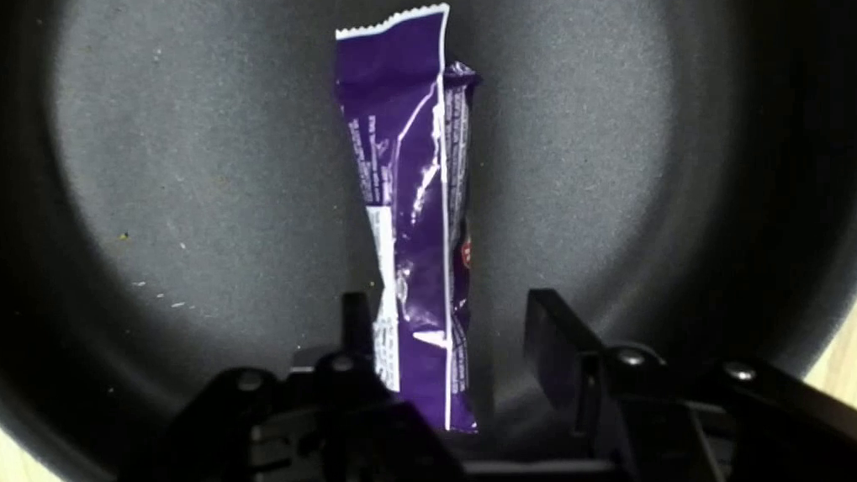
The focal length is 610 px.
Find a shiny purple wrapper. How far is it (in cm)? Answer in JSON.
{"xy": [401, 92], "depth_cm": 18.7}
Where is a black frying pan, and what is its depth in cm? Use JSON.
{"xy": [91, 117], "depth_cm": 22.3}
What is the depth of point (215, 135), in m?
0.221
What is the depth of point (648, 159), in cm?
20.5
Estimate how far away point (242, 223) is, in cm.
23.1
